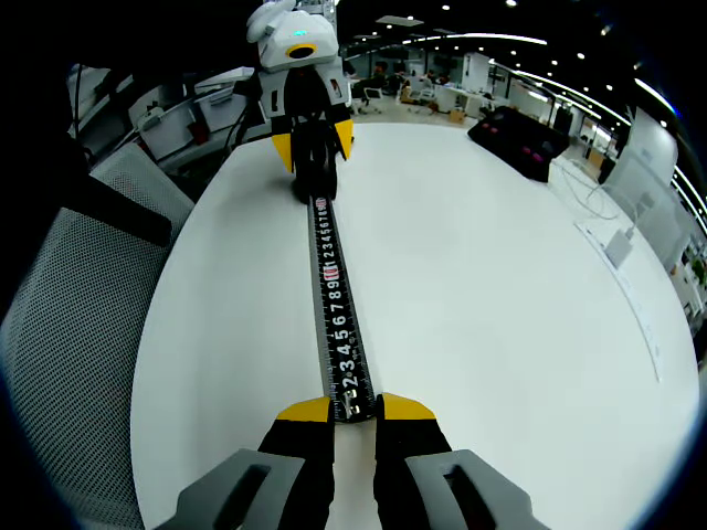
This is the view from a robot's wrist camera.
* **width of the black tape measure in scene:** 25 mm.
